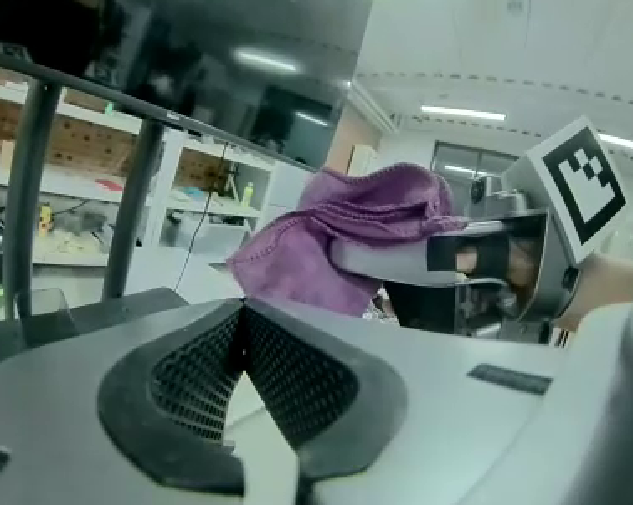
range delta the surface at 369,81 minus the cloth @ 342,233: 323 cm
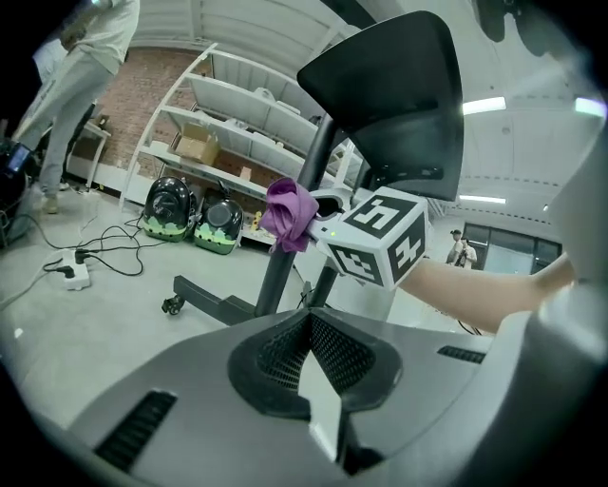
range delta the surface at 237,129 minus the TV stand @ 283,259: 72 cm
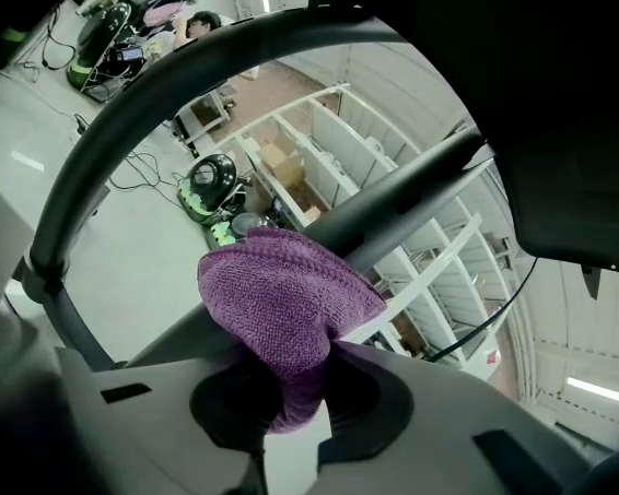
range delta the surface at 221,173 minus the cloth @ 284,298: 74 cm
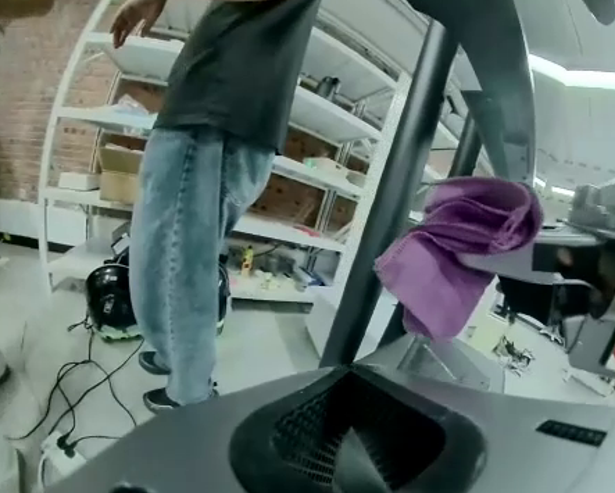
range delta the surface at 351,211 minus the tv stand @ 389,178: 190 cm
